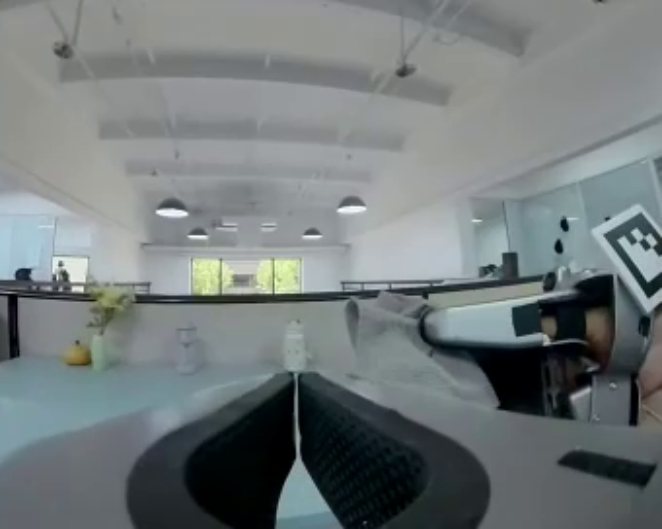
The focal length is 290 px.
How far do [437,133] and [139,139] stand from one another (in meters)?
5.000

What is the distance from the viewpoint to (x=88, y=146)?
340.2 centimetres

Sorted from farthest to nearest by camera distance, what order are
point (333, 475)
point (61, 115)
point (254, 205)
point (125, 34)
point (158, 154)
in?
1. point (254, 205)
2. point (158, 154)
3. point (61, 115)
4. point (125, 34)
5. point (333, 475)

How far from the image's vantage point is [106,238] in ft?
14.587

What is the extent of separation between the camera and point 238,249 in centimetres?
549.0

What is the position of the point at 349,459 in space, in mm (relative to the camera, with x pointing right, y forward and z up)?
(7, 82, -59)

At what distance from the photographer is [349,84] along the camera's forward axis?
355.1cm

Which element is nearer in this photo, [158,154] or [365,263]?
[158,154]

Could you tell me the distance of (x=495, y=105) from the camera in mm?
3443

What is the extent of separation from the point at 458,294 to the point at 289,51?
3334 mm

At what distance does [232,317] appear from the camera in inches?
43.23

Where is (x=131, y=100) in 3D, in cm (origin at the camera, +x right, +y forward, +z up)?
(-281.3, 321.0, 232.7)

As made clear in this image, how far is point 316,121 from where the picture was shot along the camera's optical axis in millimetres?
4564

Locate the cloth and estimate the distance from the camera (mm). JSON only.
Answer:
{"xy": [396, 335], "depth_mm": 192}

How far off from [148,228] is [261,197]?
2.450 metres

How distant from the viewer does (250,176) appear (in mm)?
5513

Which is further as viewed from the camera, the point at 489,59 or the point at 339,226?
the point at 339,226

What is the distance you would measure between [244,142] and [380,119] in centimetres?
236.1
